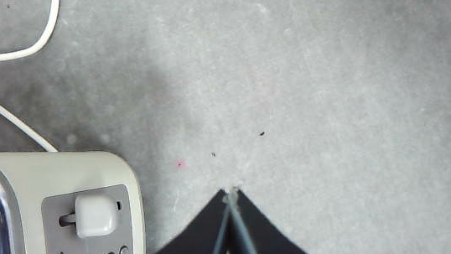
Question: What is the remaining forward travel for the fingers to reach the pale lever at column 96, row 215?
Answer: Approximately 0.100 meters.

Question: Relative to the hand, does the pale lever at column 96, row 215 fall on the left or right?
Answer: For the pale lever at column 96, row 215, it's left.

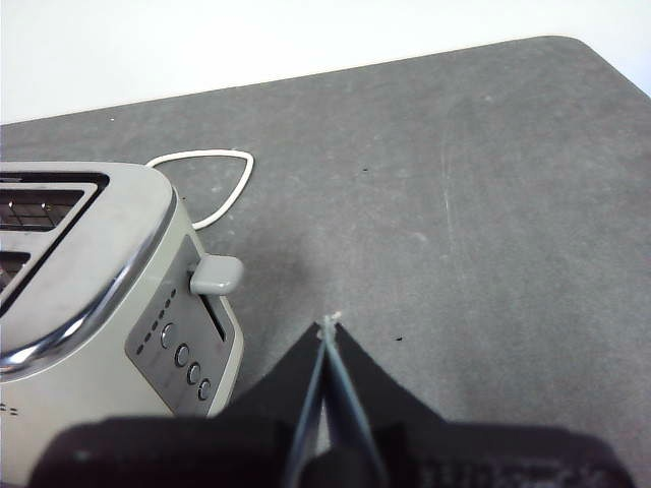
Question: What is the remaining forward travel for the fingers to reach the button at column 182, row 355?
Answer: Approximately 0.117 meters.

Question: Relative to the hand, does the button at column 182, row 355 fall on the left or right?
Answer: For the button at column 182, row 355, it's left.

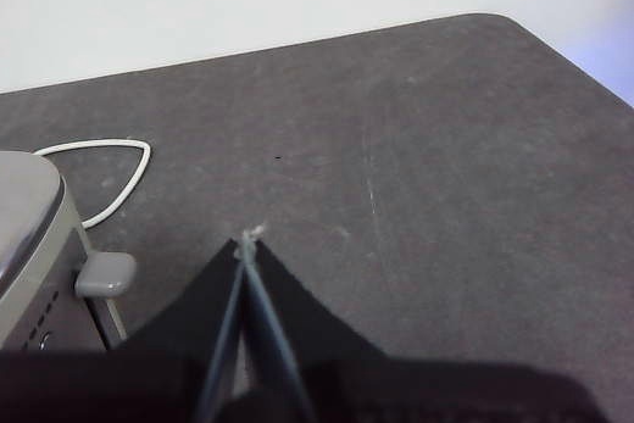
Question: What is the remaining forward travel for the fingers to reach the button at column 105, row 274?
Answer: Approximately 0.135 meters.

Question: Relative to the hand, does the button at column 105, row 274 fall on the left or right?
Answer: For the button at column 105, row 274, it's left.

